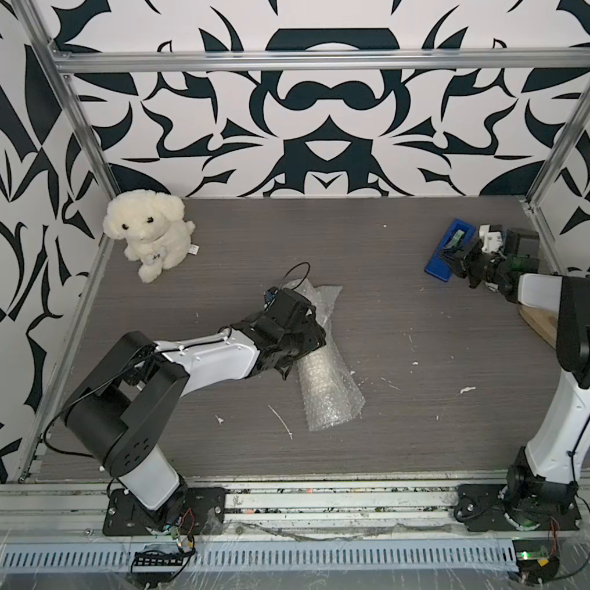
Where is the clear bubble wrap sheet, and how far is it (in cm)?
(332, 397), 82.9 cm
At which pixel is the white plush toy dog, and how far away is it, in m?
(153, 227), 0.946 m
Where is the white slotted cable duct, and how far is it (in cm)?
(438, 554), 72.2 cm
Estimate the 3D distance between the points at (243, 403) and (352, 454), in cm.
23.3
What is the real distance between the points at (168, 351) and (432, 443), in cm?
57.7
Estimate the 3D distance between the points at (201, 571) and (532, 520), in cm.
53.1
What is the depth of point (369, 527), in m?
0.746
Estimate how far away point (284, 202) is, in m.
1.260
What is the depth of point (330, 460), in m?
0.811
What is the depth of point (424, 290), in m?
1.045
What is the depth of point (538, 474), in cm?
64.9
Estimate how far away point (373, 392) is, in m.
0.890
